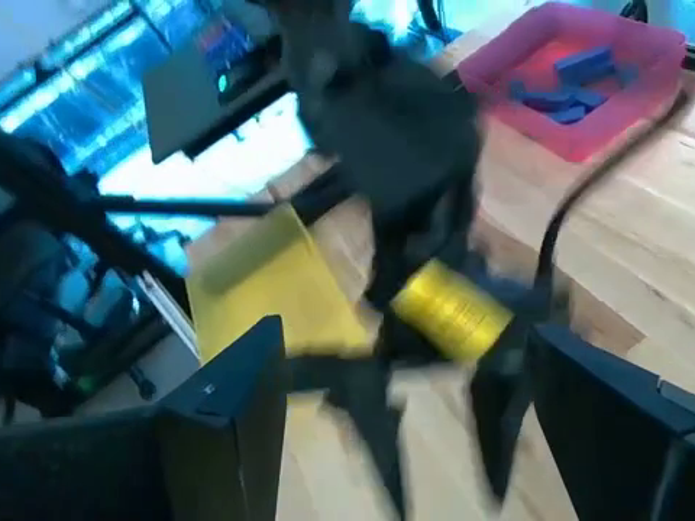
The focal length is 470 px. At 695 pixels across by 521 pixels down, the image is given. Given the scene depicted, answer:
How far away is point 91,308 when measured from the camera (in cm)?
243.6

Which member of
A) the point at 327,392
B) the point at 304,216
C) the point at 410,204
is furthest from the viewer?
the point at 304,216

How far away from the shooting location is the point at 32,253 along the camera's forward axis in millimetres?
1839

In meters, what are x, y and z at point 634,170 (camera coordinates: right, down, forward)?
(0.334, -0.106, 0.515)

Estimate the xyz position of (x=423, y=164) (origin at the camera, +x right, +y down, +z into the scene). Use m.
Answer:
(0.030, -0.037, 0.180)

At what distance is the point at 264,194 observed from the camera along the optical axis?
0.86 meters

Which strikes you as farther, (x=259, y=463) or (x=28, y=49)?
(x=28, y=49)

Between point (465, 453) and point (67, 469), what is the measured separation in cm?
43.7

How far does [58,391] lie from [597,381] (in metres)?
0.84

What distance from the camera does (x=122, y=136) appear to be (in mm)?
3010

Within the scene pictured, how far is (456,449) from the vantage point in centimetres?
43.3

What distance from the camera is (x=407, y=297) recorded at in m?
0.22

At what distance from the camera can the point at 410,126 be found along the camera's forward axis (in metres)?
0.18

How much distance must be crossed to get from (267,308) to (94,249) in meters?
0.23

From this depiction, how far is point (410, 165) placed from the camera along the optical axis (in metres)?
0.18

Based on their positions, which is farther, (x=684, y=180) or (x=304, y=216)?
(x=304, y=216)

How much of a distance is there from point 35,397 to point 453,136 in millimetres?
786

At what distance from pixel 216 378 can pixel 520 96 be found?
0.70 m

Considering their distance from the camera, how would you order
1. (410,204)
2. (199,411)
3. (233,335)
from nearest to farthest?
(199,411)
(410,204)
(233,335)

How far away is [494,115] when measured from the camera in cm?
68.2

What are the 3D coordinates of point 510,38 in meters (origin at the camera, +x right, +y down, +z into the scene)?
(0.251, -0.342, 0.699)

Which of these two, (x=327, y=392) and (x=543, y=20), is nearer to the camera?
(x=327, y=392)

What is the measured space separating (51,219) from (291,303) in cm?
30.2
